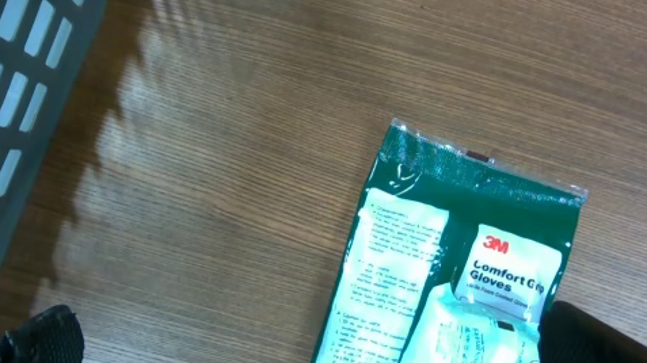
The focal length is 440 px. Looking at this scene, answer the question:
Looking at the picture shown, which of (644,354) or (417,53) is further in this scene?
(417,53)

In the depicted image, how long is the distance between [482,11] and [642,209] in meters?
0.170

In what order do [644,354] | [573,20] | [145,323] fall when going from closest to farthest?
[644,354]
[145,323]
[573,20]

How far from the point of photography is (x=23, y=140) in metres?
0.229

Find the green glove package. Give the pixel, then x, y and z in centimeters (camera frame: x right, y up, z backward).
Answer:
(446, 323), at (6.7, -7.8, -24.3)

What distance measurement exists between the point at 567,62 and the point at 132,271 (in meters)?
0.317

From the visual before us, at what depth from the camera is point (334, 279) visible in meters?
0.282

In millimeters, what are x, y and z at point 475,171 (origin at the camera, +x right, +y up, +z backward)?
(97, 7, -284)

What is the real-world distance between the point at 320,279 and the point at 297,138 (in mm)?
91

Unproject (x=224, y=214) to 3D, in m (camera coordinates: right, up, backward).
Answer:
(-0.063, -0.021, -0.279)

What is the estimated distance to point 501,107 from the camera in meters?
0.293

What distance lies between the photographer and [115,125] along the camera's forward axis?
277 millimetres

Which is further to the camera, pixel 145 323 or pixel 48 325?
pixel 145 323

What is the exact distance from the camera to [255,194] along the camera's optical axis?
0.280 metres

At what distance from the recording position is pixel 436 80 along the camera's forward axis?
0.291 meters

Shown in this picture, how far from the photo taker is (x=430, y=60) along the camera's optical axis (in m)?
0.291

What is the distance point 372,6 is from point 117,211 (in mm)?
212

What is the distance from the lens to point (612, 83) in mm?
299
